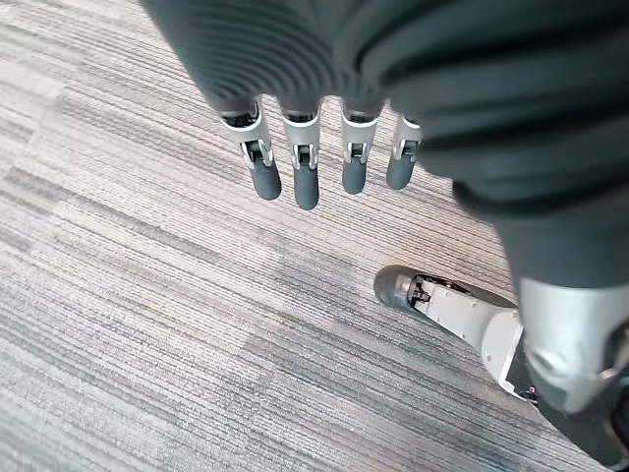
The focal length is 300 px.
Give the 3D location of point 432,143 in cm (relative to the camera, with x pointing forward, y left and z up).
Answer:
(5.8, -2.1, 2.0)

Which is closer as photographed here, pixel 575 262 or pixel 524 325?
pixel 575 262

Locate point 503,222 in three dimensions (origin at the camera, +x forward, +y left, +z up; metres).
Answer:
(0.061, -0.037, 0.004)

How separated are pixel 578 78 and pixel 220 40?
6.5 centimetres

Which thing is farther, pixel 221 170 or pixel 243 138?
pixel 221 170

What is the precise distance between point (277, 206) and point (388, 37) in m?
0.437

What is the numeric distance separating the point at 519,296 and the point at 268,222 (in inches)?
16.28

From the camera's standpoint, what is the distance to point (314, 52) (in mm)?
61

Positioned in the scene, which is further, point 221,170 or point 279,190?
point 221,170

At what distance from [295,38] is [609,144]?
2.32 inches

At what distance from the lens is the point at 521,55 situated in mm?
46

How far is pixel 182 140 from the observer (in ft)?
1.597

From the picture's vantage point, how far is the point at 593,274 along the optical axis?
0.065 m

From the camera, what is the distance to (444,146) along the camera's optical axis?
56mm

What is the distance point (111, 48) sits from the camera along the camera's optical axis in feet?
1.630

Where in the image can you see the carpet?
(147, 296)

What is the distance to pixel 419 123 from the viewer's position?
0.057 metres

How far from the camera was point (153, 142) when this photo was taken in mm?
486
